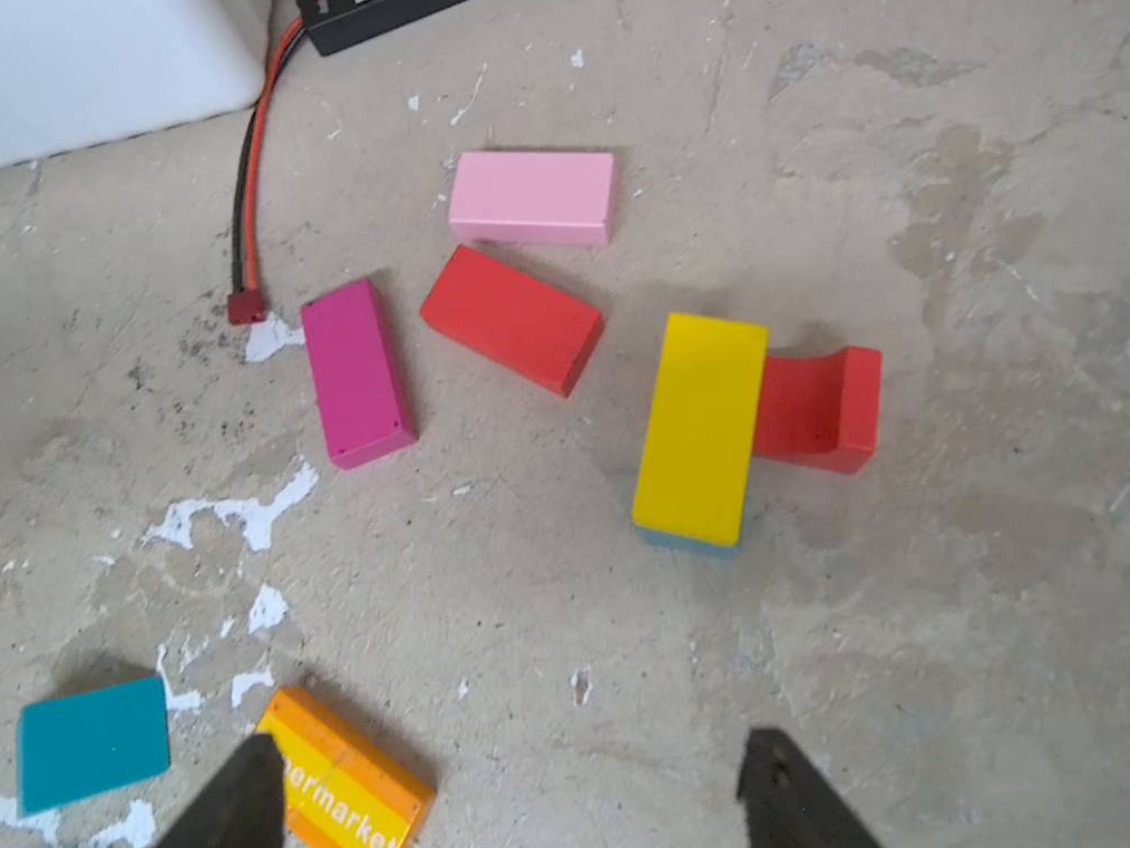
Prompt: Which way, left or right, should the view swing so the shot moves off the magenta bar at 366,415 and onto the yellow bar at 700,438?
Response: right

Prompt: If a spotlight sweeping sideways lit the yellow bar at 700,438 first and then the orange block at 358,805, which way was it moving, left or right?
Response: left

Prompt: Within the frame, could more equal-width items be lined up side by side to the left of the orange block at 358,805 than to its right?
Response: no

Prompt: Looking at a transparency of this image from its reverse side, is the magenta bar at 366,415 to the right or left?
Response: right

